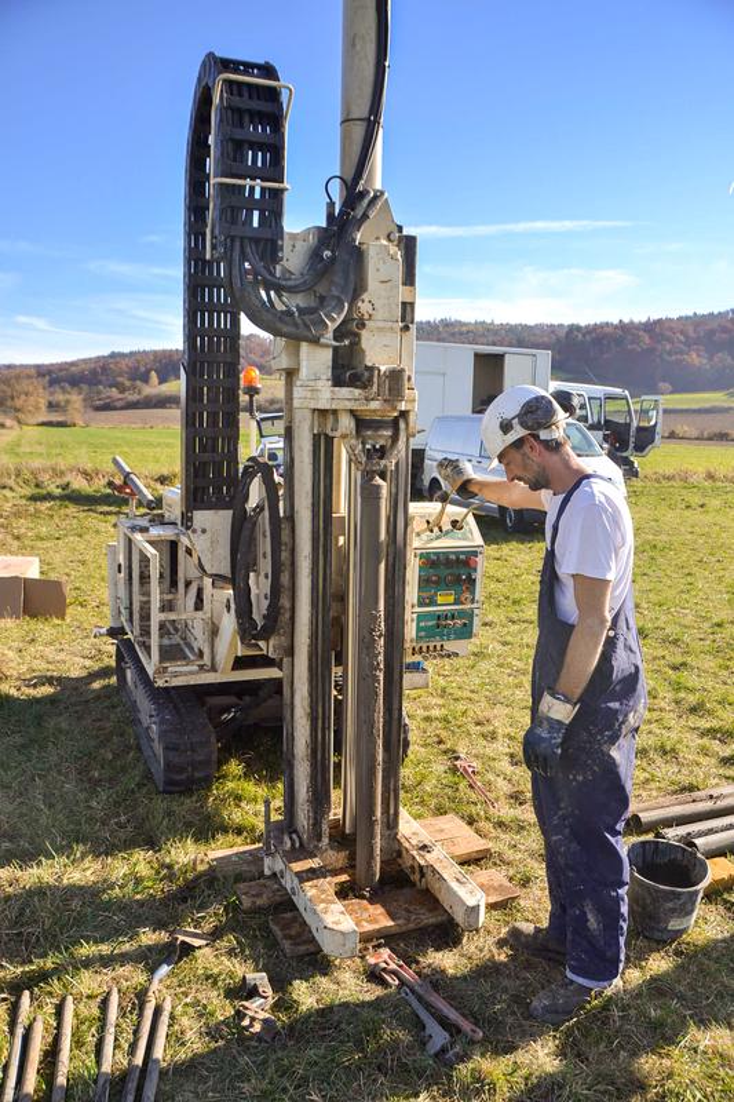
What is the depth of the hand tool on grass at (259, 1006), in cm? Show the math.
Edges: (257, 972), (266, 1040)
Physical size across the view: about 26.5 cm
Apparent size = sqrt((266 - 257)^2 + (1040 - 972)^2) = 69 px
Focal length: about 890 px
Distance from the camera = focal length * physical size / apparent size = 890 * 26.5 / 69 = 341.8 cm
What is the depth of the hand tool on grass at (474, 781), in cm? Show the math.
Edges: (452, 755), (497, 808)
Physical size across the view: about 44.2 cm
Apparent size = sqrt((497 - 452)^2 + (808 - 755)^2) = 70 px
Distance from the camera = focal length * physical size / apparent size = 890 * 44.2 / 70 = 562.0 cm
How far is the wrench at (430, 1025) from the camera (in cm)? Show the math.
Edges: (405, 986), (436, 1056)
Physical size across the view: about 28.4 cm
Apparent size = sqrt((436 - 405)^2 + (1056 - 986)^2) = 77 px
Distance from the camera = focal length * physical size / apparent size = 890 * 28.4 / 77 = 328.3 cm
